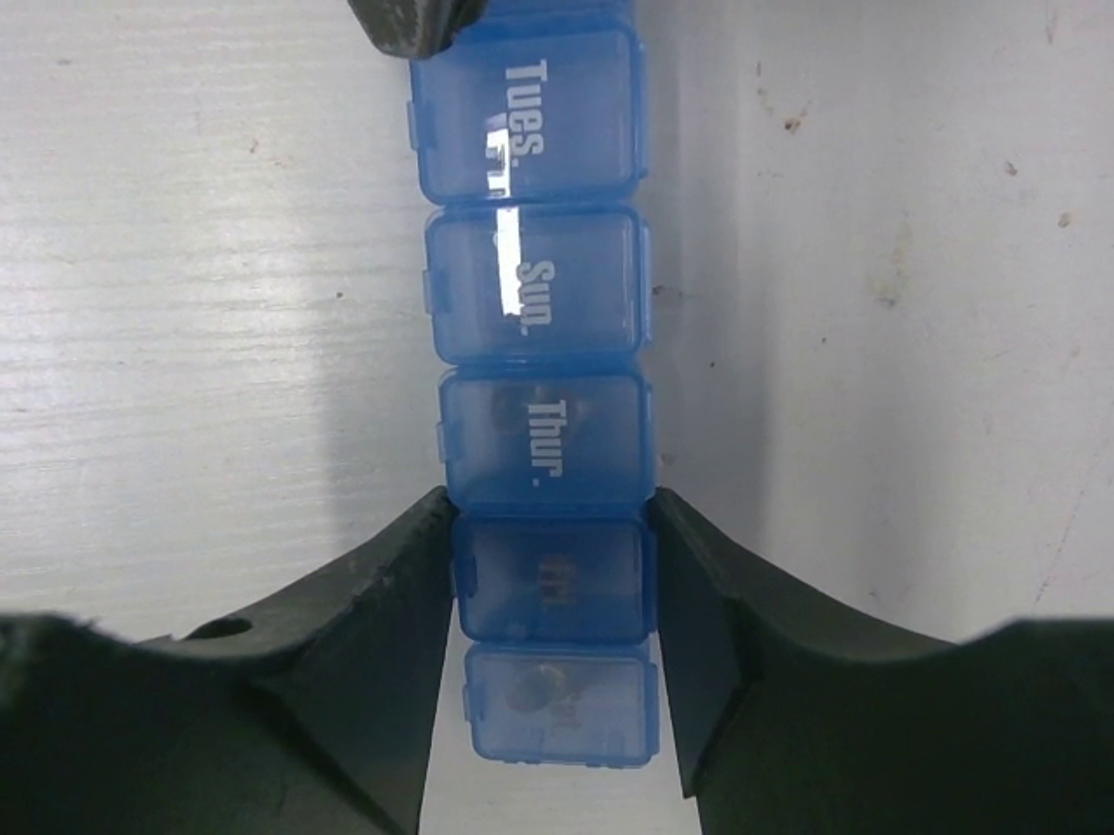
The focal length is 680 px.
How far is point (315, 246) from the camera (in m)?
0.14
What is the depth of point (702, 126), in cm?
13.5
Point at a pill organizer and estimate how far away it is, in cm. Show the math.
Location: (528, 282)
Endpoints: (427, 285), (648, 282)
Apparent span = √((648 − 427)² + (285 − 282)²) = 221 px
True span ≈ 3.9 cm
Depth = focal length × true span ÷ apparent span = 680 × 3.9 ÷ 221 = 12.0 cm
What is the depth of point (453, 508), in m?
0.13
